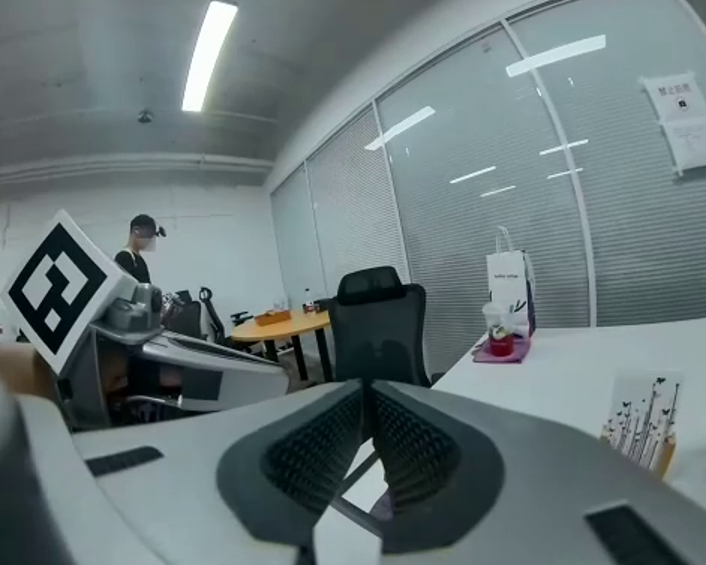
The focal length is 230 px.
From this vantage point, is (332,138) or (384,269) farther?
(332,138)

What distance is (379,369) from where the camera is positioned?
1.055 metres

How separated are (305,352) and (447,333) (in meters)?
2.153

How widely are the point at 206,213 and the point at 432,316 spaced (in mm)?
3320

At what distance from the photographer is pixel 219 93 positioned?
223.5 centimetres

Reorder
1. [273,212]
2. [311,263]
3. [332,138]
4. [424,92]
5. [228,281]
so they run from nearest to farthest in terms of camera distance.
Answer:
[424,92] < [332,138] < [311,263] < [228,281] < [273,212]

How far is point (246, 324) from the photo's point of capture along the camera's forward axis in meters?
1.956

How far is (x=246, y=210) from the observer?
10.748 feet

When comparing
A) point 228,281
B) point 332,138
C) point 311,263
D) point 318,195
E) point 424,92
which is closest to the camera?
point 424,92

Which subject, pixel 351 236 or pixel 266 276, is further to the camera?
pixel 266 276

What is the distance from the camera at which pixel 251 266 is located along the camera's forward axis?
10.638 ft

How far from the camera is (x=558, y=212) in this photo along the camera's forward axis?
0.842 m

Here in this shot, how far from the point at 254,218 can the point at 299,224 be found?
106.0 centimetres

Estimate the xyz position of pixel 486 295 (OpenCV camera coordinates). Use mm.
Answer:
(800, 86, 1229)

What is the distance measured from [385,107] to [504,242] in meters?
1.389

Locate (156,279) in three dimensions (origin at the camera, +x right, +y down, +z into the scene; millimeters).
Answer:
(-2627, -20, 2505)

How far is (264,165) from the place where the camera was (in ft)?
10.277

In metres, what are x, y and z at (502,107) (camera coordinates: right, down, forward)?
(0.829, -0.979, 0.906)

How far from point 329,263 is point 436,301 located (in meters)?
1.285

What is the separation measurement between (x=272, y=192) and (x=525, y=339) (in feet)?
11.926

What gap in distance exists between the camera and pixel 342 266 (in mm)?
2247

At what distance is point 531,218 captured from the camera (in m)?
0.956
